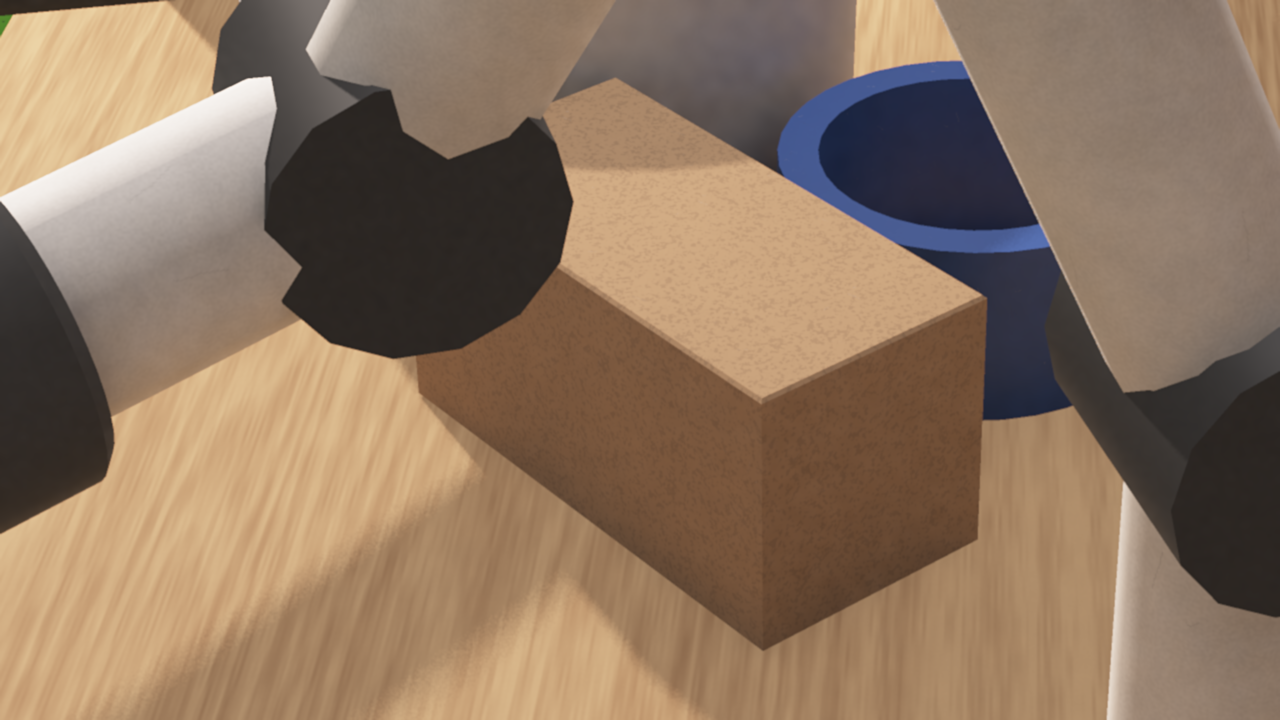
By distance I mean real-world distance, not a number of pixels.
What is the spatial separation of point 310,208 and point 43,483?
0.06 m

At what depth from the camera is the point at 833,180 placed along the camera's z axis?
0.82m

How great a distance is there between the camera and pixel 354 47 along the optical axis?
532 mm

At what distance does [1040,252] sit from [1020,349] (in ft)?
0.09

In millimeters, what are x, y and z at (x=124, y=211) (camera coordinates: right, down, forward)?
(-85, -24, 532)

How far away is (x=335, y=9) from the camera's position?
1.765 ft

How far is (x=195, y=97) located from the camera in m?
0.93

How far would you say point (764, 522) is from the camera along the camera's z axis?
0.69 metres

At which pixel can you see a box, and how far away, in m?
(732, 376), 0.682 m

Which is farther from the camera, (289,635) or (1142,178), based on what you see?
(289,635)

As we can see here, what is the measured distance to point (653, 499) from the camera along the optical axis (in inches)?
28.57

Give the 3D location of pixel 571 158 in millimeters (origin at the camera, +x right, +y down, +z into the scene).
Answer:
(-16, -48, 762)

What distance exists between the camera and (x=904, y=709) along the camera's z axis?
27.33 inches

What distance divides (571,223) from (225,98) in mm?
195

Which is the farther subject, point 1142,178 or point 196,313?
point 196,313

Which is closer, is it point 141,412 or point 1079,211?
point 1079,211

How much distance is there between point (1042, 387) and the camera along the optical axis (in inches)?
30.80

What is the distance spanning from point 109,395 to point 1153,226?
173 mm
